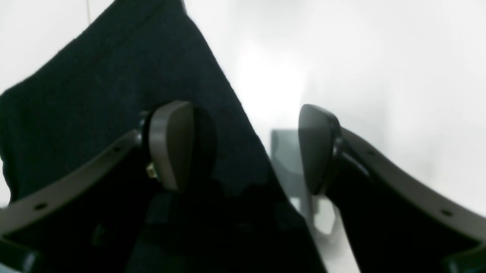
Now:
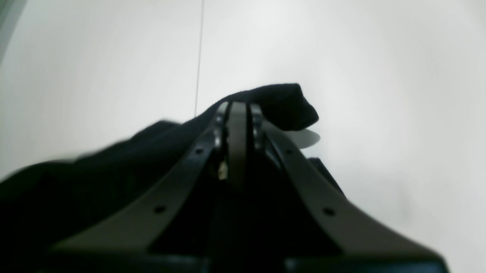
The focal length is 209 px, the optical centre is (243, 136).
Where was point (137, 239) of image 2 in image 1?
on the gripper
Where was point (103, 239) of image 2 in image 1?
on the gripper
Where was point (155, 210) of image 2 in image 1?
on the gripper
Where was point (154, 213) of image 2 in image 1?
on the gripper
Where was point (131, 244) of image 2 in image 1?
on the gripper
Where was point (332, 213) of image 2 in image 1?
on the gripper
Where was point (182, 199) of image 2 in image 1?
on the gripper
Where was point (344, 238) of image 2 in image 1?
on the gripper
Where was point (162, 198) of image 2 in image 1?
on the gripper
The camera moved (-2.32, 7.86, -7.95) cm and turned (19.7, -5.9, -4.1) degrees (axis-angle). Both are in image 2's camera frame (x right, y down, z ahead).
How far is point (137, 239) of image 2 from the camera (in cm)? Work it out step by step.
Same point in image 1: it moves with the camera, so can't triangulate
Depth ≈ 4.7 cm
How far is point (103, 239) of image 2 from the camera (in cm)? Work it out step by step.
Same point in image 1: it moves with the camera, so can't triangulate
Depth ≈ 4.8 cm
